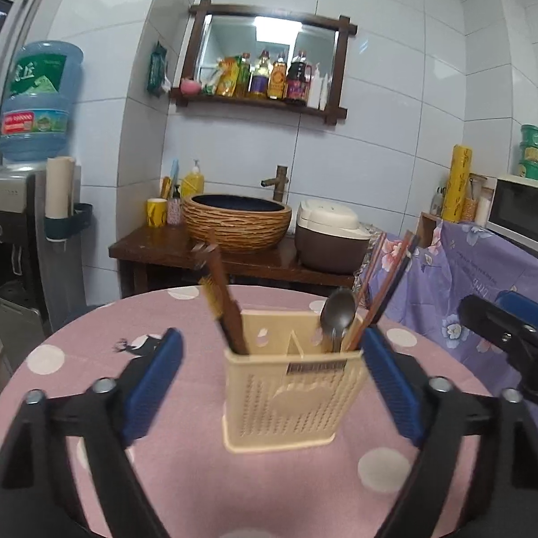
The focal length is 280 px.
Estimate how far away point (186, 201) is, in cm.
86.6
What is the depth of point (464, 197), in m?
1.01
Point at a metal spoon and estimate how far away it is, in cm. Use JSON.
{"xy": [337, 314], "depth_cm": 25.7}
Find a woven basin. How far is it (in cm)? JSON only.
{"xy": [239, 222], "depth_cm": 79.9}
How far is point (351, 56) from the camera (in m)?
0.99
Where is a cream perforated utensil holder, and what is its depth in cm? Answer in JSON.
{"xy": [295, 392], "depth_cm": 22.2}
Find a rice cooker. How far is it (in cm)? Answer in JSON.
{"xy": [333, 242], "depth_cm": 76.6}
